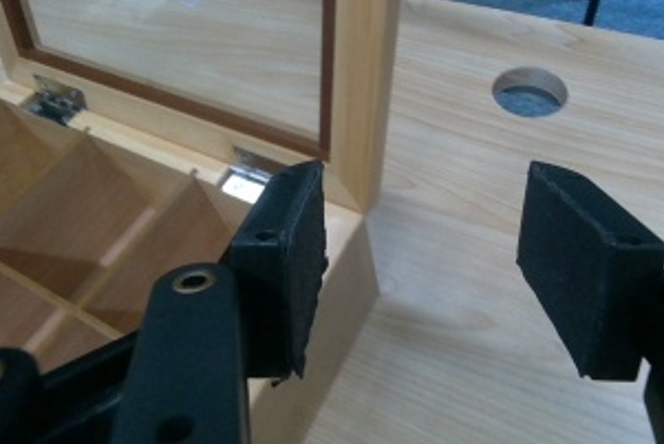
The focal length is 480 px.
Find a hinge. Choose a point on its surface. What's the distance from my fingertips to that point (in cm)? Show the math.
Where the fingertips would meet: pixel (414, 206), depth ~ 11.2 cm
Hinge: pixel (56, 102), depth ~ 25.1 cm
Forward = object depth - fingertip depth = 25.1 - 11.2 = 13.9 cm
Right of the fingertips ~ -17.7 cm
Down from the fingertips ~ -4.6 cm
Total distance = sqrt(forward**2 + right**2 + down**2) = sqrt(13.9**2 + (-17.7)**2 + (-4.6)**2) = 23.0 cm
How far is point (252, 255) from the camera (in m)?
0.072
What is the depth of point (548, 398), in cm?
21.0
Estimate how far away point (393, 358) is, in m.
0.227
